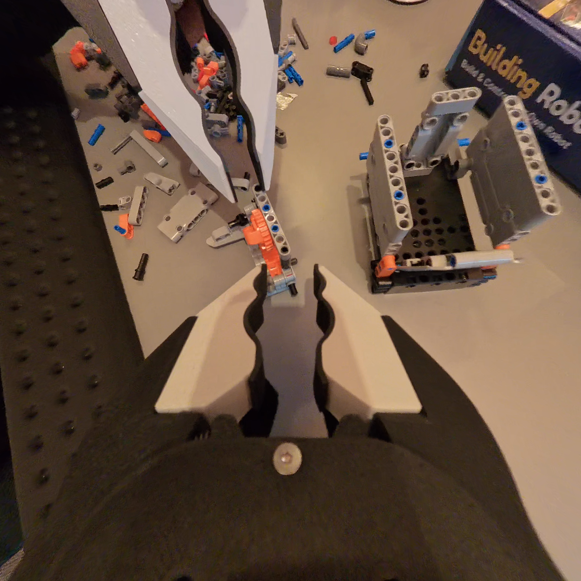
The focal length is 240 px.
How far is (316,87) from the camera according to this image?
24.1cm

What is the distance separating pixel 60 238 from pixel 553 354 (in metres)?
0.38

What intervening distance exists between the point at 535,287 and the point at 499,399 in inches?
3.30

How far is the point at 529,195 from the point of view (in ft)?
0.40

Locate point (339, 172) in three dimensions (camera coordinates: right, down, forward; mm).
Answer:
(43, -105, 215)

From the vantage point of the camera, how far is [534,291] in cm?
17.2

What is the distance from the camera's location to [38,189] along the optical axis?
22.3cm

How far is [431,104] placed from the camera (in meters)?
0.13

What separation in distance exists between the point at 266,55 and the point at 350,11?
0.805 feet

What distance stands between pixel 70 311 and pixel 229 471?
213mm

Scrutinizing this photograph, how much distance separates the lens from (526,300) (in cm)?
17.2

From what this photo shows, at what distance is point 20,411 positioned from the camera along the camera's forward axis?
173 millimetres

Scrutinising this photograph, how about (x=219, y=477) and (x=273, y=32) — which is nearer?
(x=219, y=477)

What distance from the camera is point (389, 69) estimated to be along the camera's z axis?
0.24 m

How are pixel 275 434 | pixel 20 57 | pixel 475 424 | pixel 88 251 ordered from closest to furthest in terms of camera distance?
pixel 475 424 < pixel 275 434 < pixel 88 251 < pixel 20 57

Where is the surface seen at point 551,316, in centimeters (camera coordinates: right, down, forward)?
(17.9, 1.8, 16.7)

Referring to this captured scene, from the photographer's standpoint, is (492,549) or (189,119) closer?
(492,549)
